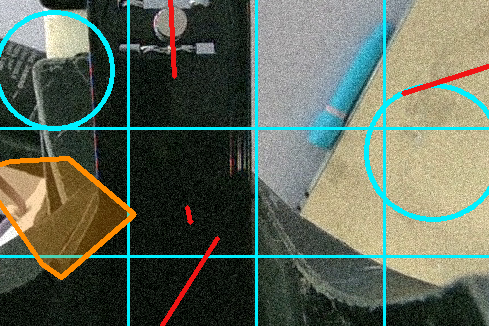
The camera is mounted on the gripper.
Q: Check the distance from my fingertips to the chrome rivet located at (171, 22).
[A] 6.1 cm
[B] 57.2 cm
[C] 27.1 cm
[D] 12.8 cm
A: [A] 6.1 cm
